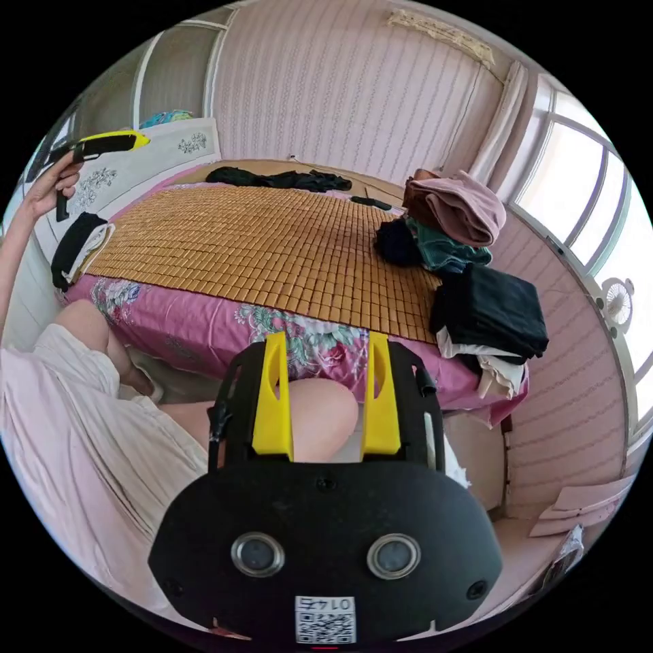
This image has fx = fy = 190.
**Distance from point 392,212 to point 358,299? In centimeters, please. Reply in plain English.**
The direct distance between point 358,299 and point 392,212 works out to 88.3 centimeters.

**Estimate the distance between the camera and point 260,200. In centimeters, please. Reply in plain English.**
The estimated depth of point 260,200 from the camera is 81.7 centimeters.

**Let me know the depth of point 358,299. In centimeters, please. Reply in plain English.**
Judging by eye, point 358,299 is 51.2 centimeters from the camera.

**What's the camera depth reading for point 348,317? In centimeters, please. Reply in plain English.**
The estimated depth of point 348,317 from the camera is 47.2 centimeters.

**Camera-to-point 235,336 range? In centimeters, please. Reply in plain English.**
Seen from the camera, point 235,336 lies at a depth of 41.3 centimeters.

**How far is point 472,285 to point 348,317? In centimeters, please. Reply in plain English.**
Straight-line distance, point 472,285 to point 348,317: 35.2 centimeters.

**Point 472,285: more than 24 centimeters from the lens or not?**
Yes.

**depth from camera for point 196,224
In centimeters, please. Reply in plain English.**
The camera is separated from point 196,224 by 62.5 centimeters.

